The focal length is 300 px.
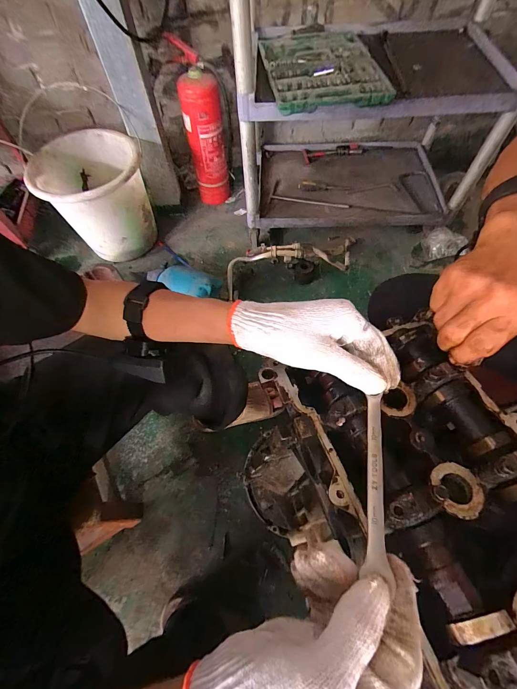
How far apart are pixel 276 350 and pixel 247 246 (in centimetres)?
90.7

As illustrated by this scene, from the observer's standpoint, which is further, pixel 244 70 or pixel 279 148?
pixel 279 148

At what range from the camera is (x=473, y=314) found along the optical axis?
0.249 metres

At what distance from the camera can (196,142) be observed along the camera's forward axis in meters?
1.006

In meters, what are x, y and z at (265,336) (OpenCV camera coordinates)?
(0.006, -0.007, 0.255)

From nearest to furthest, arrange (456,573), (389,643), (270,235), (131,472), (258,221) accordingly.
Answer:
(389,643)
(456,573)
(131,472)
(258,221)
(270,235)

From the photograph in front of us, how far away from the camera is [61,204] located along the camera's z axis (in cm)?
83.1

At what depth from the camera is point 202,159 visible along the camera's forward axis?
104.2 cm

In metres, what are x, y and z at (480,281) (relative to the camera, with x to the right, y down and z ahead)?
(0.182, -0.051, 0.244)

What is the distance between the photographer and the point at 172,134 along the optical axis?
1.089 m

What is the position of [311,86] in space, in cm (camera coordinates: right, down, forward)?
(12.2, -59.2, 68.4)

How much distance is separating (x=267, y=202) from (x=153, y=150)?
0.401 metres

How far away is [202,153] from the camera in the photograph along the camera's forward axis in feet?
3.361

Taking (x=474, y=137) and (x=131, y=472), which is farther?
(x=474, y=137)

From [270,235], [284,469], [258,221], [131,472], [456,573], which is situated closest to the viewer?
[456,573]

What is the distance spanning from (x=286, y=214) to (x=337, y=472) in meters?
0.938

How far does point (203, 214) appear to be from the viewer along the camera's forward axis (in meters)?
1.177

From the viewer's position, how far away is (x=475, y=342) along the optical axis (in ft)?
0.813

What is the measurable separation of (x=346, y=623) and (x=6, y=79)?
1.459 meters

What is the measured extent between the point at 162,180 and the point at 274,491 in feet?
3.506

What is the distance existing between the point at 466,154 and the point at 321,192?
820 millimetres

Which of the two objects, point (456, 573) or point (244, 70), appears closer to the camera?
point (456, 573)

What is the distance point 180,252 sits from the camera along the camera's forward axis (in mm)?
1094
